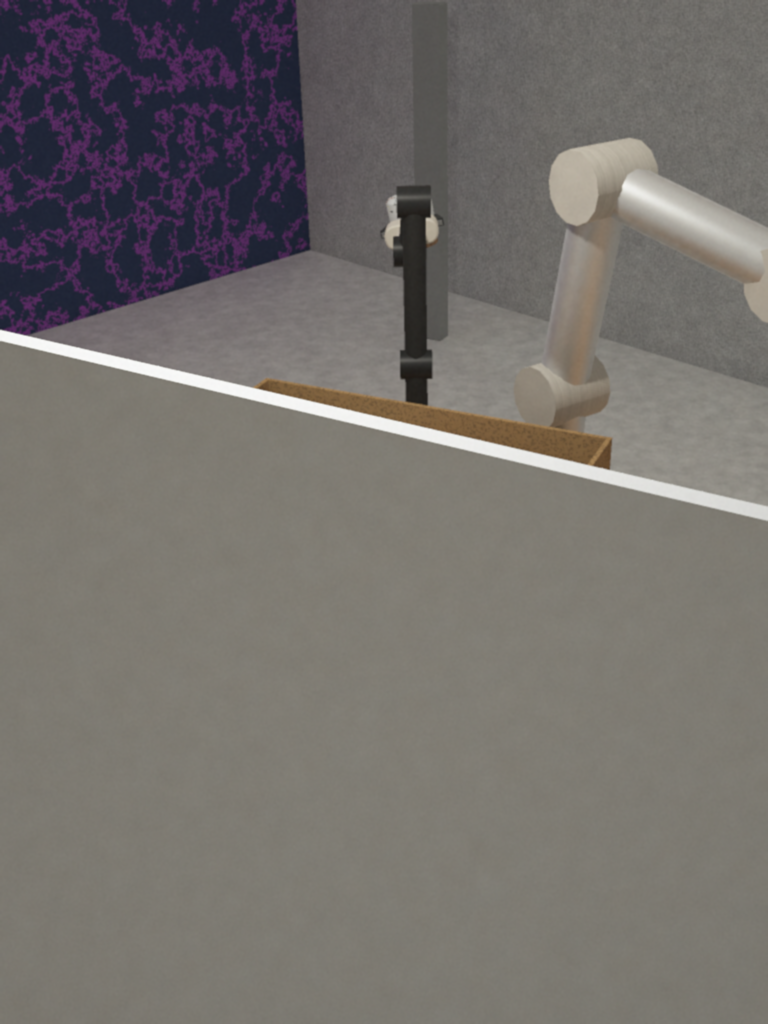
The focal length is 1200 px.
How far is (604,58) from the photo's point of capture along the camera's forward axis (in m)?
4.586

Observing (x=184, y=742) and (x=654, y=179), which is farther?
(x=654, y=179)

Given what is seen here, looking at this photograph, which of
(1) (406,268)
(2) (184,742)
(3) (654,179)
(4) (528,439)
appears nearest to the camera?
(2) (184,742)

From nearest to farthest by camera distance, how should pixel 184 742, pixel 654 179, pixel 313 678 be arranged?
1. pixel 313 678
2. pixel 184 742
3. pixel 654 179

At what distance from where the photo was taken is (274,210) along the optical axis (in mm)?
6030

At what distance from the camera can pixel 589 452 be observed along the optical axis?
5.932 ft

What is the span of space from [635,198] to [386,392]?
2.980 metres

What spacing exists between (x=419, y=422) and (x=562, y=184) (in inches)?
16.95

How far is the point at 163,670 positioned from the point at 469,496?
480mm

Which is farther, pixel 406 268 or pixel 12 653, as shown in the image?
pixel 406 268

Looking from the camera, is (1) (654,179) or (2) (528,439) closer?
(1) (654,179)

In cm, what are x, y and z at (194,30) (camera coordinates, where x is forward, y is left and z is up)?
(536.5, 85.0, 215.9)

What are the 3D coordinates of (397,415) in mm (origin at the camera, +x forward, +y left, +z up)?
(1931, -22, 156)

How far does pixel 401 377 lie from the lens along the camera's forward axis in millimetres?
2079

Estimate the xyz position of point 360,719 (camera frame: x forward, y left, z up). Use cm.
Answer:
(115.8, 2.3, -20.1)

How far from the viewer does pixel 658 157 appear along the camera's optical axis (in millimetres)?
4571

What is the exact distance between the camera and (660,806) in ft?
3.306

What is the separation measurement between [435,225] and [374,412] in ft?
1.414

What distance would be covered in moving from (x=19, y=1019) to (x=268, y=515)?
48.22 inches

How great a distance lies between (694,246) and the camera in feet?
5.512

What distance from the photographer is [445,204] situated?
485.2 cm

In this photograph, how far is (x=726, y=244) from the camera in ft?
5.441

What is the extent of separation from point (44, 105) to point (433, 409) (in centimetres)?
376.4
